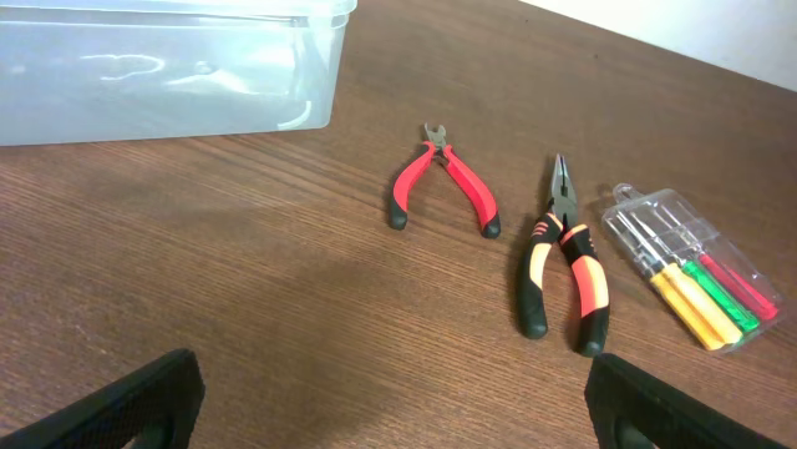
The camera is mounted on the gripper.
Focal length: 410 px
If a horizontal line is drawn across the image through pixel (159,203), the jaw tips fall below it.
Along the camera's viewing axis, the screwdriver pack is 9.9 inches out.
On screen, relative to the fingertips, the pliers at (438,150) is higher.
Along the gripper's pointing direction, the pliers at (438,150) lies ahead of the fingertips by 9.2 inches.
